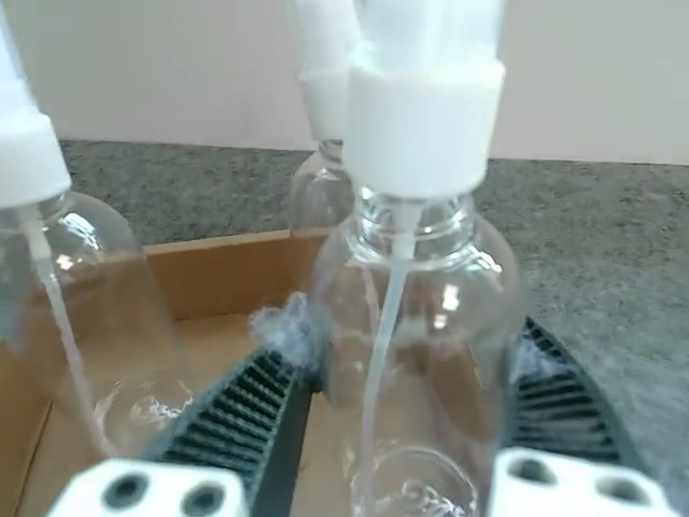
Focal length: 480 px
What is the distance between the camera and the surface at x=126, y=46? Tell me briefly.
The surface at x=126, y=46 sits 30.8 cm from the camera.
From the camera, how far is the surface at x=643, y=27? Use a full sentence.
Looking through the camera, the surface at x=643, y=27 is about 26.9 cm away.
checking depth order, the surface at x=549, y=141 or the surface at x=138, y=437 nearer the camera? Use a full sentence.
Between the surface at x=549, y=141 and the surface at x=138, y=437, the one closer to the camera is the surface at x=138, y=437.
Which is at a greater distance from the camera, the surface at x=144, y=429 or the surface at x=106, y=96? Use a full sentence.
Looking at the surface at x=144, y=429 and the surface at x=106, y=96, the one further back is the surface at x=106, y=96.
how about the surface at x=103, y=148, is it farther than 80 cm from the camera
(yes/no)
no
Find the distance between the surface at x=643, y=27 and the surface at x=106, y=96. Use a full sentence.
distance from the surface at x=643, y=27 to the surface at x=106, y=96 is roughly 33.3 cm
